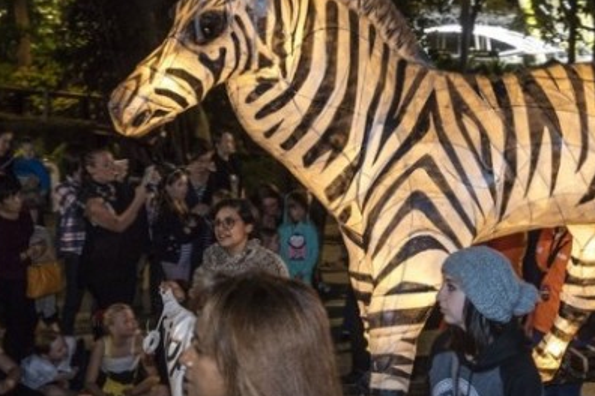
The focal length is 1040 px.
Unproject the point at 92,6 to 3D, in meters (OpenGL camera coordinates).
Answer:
(-3.62, 3.42, -19.28)

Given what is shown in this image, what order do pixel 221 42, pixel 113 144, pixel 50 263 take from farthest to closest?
pixel 113 144 > pixel 50 263 > pixel 221 42

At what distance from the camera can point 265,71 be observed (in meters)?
4.81

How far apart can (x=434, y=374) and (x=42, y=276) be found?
5123mm

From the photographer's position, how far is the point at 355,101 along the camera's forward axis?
4.88 m

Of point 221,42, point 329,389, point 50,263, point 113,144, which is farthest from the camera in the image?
point 113,144

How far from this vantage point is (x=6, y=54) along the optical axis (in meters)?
25.7

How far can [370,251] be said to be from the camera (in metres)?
4.86

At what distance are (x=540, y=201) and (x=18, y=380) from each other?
362 centimetres

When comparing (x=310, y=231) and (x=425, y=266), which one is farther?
(x=310, y=231)

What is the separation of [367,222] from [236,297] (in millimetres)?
2365

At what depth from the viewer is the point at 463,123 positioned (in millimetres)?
4951

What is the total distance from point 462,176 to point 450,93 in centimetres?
45

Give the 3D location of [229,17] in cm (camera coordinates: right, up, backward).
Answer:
(-30, 80, -470)

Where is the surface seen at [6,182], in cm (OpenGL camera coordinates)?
(-205, 11, -774)

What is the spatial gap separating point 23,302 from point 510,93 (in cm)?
417

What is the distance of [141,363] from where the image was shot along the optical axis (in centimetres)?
698

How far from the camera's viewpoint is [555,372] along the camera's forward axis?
5596 millimetres

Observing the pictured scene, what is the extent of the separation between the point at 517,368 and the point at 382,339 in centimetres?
164

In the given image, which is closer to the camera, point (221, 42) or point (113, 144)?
point (221, 42)

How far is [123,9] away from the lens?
17761 mm

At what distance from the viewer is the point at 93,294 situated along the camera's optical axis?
25.6 ft

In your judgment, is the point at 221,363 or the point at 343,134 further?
the point at 343,134
